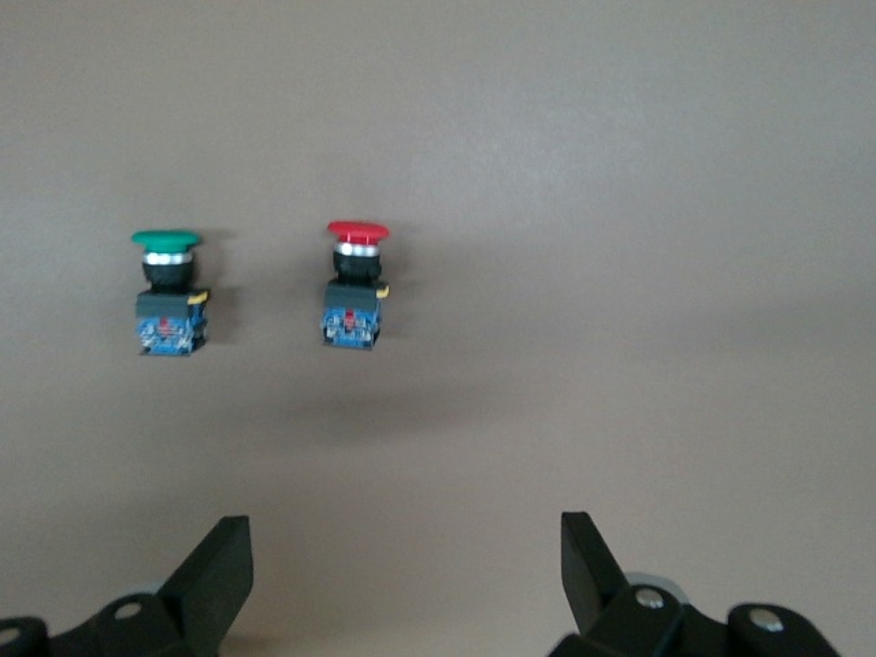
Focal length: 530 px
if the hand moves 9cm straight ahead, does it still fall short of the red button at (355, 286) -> Yes.
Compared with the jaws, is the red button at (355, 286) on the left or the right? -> Left.
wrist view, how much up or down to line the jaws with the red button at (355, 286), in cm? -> Up 7cm.
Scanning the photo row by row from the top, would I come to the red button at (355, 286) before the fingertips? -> Yes.
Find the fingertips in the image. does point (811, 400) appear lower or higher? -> Higher.
